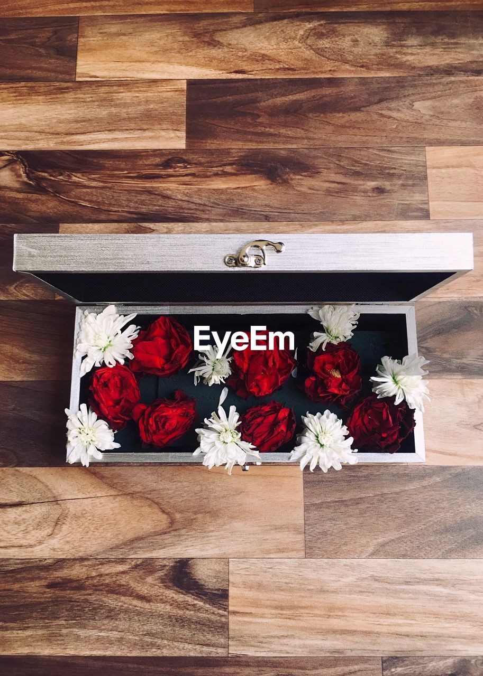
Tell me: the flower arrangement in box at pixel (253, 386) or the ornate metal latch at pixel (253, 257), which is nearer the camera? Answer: ornate metal latch
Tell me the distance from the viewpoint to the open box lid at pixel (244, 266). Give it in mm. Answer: 475
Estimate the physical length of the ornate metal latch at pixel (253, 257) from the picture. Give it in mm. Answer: 46
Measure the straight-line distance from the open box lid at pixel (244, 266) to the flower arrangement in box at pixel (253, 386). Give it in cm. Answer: 15.4
